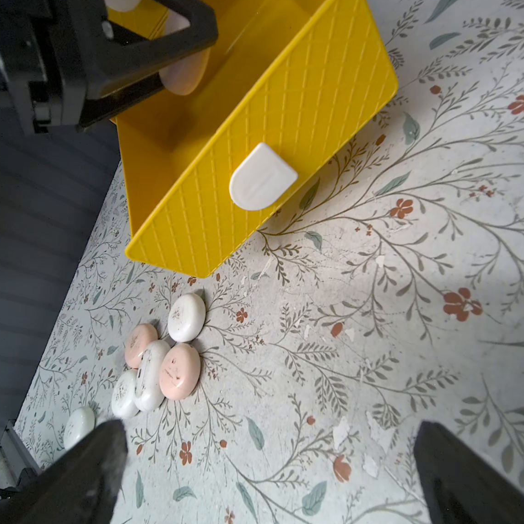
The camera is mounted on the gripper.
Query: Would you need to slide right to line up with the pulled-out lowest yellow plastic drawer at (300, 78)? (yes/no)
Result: Yes.
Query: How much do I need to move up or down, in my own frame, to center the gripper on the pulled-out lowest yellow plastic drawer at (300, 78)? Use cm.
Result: up: 9.6
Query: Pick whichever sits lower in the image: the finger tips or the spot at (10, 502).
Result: The spot at (10, 502).
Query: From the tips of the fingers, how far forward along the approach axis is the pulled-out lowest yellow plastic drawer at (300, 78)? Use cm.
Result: 11.4
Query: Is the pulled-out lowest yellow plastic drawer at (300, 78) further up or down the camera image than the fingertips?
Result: Up.
